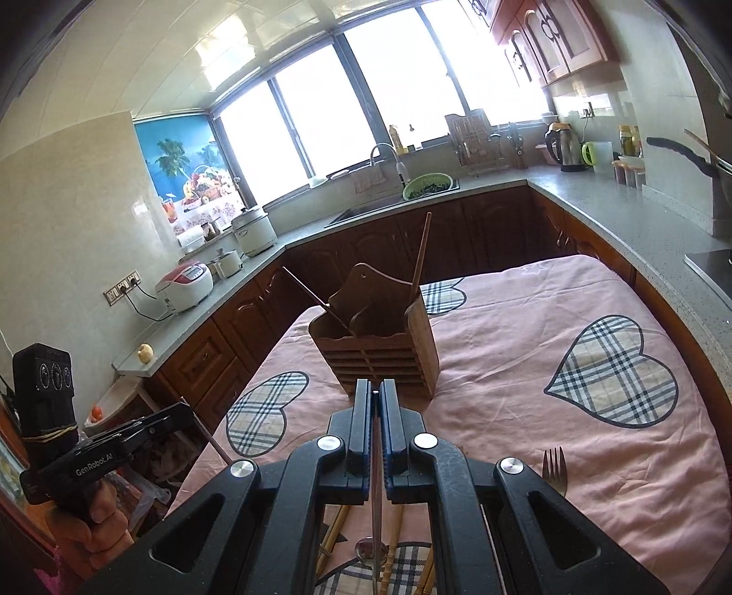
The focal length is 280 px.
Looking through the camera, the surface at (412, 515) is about 22.1 cm away.
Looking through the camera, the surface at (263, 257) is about 149.9 cm away.
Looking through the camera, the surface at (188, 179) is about 155.3 cm away.
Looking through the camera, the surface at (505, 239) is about 118.5 cm away.
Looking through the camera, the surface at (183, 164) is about 150.2 cm away.
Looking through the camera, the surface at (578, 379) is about 26.7 cm away.
